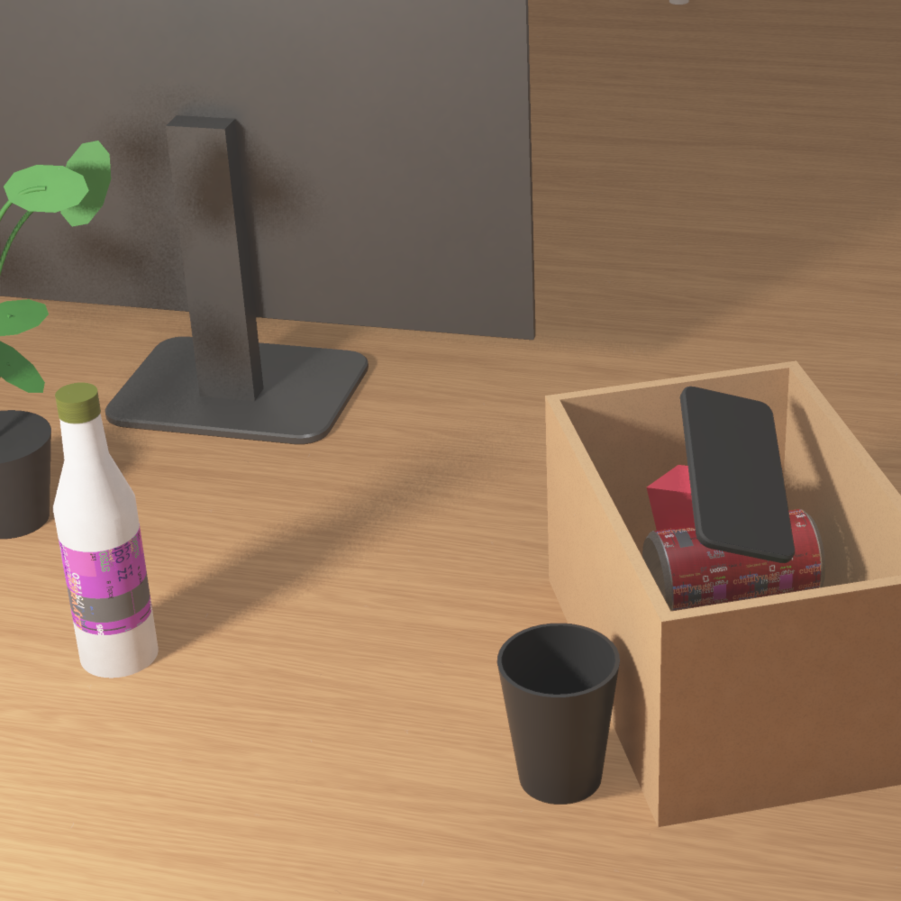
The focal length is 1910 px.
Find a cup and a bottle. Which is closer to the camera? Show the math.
Cup: pixel (559, 723), depth ≈ 125.9 cm
Bottle: pixel (101, 545), depth ≈ 139.0 cm
Depths: 125.9 < 139.0
Answer: cup
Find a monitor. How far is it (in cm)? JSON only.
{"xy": [274, 186], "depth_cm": 169.9}
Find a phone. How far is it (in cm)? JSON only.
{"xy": [736, 476], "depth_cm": 136.9}
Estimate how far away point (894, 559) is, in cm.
131.3
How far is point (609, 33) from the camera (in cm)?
267.3
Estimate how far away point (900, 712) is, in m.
1.276
